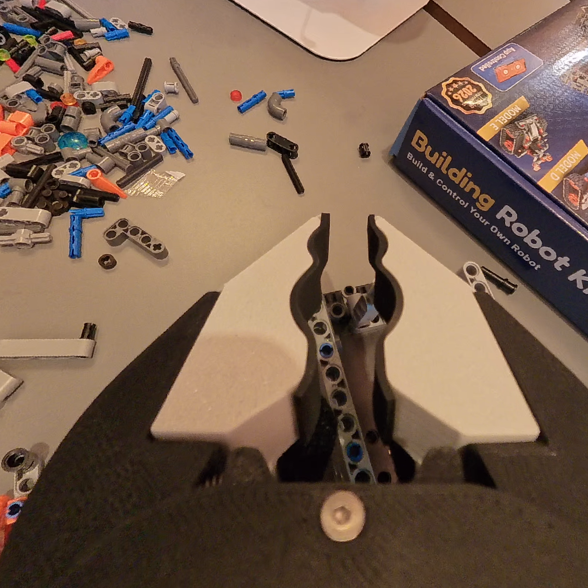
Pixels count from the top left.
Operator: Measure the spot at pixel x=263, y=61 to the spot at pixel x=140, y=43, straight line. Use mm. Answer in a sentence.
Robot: The distance is about 89 mm.
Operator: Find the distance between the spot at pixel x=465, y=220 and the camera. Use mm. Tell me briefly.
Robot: 227 mm, roughly.
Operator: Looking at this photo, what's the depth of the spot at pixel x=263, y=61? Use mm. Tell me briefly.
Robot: Depth: 282 mm.
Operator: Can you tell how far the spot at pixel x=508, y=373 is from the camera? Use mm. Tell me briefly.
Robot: Estimated at 70 mm.
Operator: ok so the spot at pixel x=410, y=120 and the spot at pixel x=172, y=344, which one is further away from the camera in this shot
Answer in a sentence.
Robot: The spot at pixel x=410, y=120, it's more distant.
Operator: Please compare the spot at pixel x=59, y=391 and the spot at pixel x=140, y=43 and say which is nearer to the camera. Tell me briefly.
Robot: Closer: the spot at pixel x=59, y=391
